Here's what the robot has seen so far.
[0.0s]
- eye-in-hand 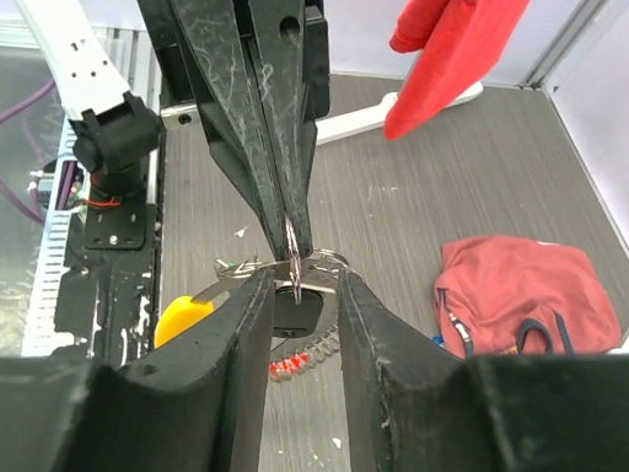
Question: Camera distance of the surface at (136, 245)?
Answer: about 58.4 cm

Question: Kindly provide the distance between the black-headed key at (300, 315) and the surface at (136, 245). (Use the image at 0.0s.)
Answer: about 45.2 cm

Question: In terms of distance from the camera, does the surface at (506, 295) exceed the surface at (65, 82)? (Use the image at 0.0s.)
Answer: yes

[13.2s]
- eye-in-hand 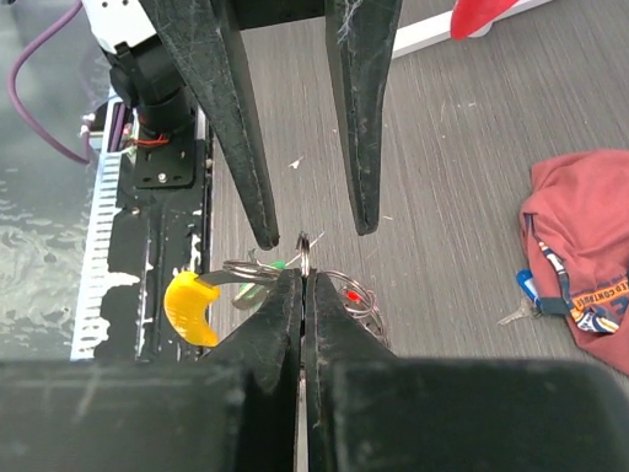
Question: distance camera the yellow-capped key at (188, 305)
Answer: about 19.1 cm

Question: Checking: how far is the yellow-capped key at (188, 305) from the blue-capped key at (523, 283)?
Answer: about 41.9 cm

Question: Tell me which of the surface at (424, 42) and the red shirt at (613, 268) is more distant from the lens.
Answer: the surface at (424, 42)

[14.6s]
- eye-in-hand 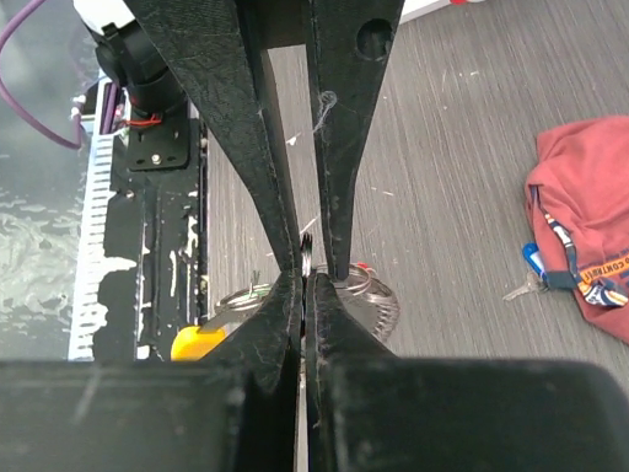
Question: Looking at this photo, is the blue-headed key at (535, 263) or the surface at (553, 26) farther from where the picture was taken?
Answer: the surface at (553, 26)

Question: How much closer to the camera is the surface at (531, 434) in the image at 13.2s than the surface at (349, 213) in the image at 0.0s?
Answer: 65.2 cm

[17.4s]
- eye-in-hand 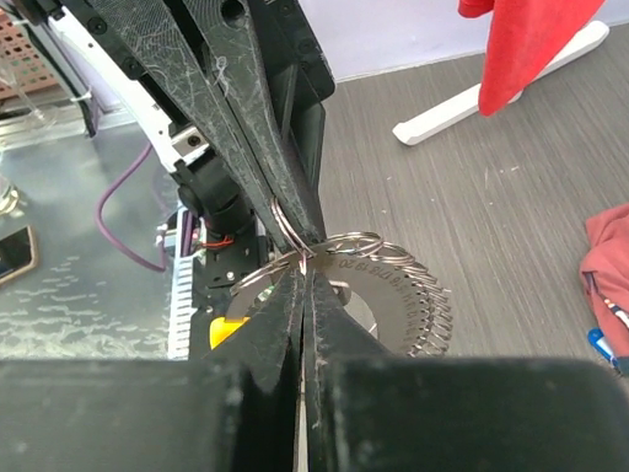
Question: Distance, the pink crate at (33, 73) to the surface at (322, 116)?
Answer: about 84.4 cm

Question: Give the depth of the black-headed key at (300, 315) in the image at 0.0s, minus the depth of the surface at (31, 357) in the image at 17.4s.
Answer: -42.2 cm

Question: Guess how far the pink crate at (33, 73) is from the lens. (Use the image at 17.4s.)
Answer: about 83.8 cm

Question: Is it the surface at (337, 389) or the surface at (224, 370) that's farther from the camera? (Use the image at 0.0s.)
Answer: the surface at (337, 389)

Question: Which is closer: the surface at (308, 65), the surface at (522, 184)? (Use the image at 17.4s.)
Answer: the surface at (308, 65)

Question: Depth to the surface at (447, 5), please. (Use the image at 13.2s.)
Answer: about 70.1 cm

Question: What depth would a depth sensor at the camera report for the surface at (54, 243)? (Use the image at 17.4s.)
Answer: about 70.2 cm

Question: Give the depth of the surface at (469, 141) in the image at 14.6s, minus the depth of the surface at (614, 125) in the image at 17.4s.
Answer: -9.2 cm

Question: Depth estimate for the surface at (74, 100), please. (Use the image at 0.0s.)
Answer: about 47.8 cm

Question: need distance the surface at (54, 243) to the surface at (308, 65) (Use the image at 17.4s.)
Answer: about 63.6 cm

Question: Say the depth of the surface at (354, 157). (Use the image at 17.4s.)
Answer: about 69.5 cm

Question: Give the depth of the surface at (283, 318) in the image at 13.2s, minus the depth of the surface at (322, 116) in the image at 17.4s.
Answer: -10.0 cm

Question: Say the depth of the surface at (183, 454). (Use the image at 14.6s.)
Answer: about 3.1 cm

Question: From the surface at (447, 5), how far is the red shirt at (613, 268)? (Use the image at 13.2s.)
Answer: about 44.3 cm

